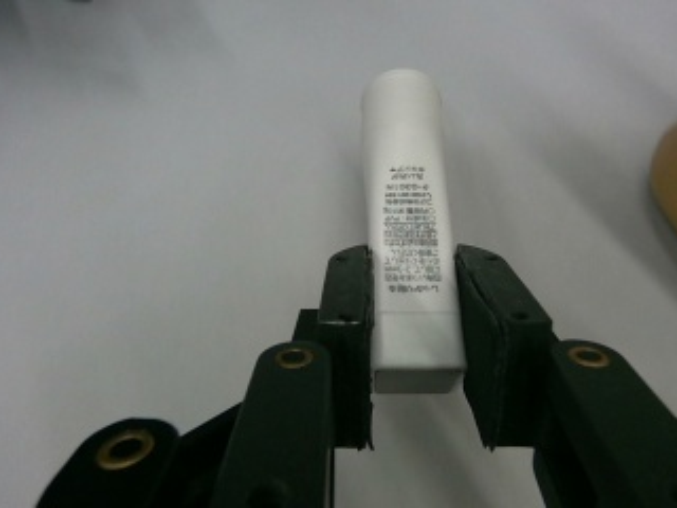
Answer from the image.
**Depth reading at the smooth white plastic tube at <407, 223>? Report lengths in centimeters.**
9.7

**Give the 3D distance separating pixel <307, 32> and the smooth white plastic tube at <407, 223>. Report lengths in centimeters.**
14.4

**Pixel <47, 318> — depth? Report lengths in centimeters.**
14.8

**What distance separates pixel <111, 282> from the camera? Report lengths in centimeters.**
15.2

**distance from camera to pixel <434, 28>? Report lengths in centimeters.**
19.9

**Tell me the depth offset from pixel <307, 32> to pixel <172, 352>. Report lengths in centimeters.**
-6.6

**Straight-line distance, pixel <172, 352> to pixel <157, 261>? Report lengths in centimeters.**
3.2

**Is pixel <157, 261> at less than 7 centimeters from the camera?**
no

